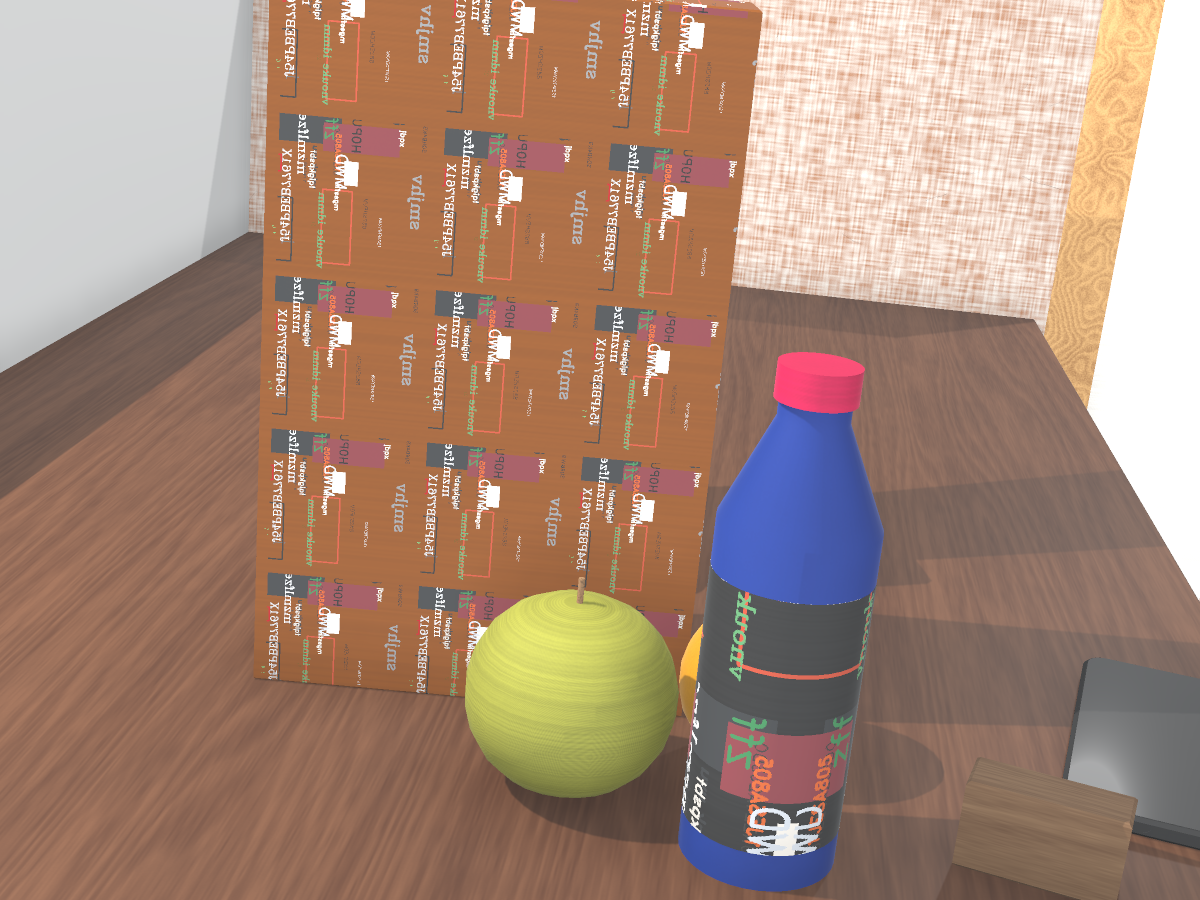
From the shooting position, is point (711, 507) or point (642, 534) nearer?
point (642, 534)

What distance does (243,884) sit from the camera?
0.574m

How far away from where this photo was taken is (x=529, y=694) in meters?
0.610

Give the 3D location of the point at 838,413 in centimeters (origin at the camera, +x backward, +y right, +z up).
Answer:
(-56.0, 8.1, 1.2)

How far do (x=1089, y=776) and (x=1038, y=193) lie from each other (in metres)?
0.922

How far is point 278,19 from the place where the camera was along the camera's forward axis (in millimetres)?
630

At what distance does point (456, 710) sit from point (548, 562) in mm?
77

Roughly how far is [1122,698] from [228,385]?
635 millimetres

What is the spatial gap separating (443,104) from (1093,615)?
45.6 centimetres

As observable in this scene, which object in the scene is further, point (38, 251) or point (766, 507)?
point (38, 251)

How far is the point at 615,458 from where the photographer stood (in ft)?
2.242

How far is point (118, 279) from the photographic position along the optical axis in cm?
129.0

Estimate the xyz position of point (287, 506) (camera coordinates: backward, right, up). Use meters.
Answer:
(-0.693, -0.132, -0.024)

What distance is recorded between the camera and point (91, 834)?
1.951 ft

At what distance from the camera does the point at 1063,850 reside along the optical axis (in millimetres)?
606

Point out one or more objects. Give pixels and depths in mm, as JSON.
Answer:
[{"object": "block", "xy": [1044, 831], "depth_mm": 607}]

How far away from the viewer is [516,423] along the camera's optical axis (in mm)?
680

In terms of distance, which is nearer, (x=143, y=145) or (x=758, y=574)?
(x=758, y=574)
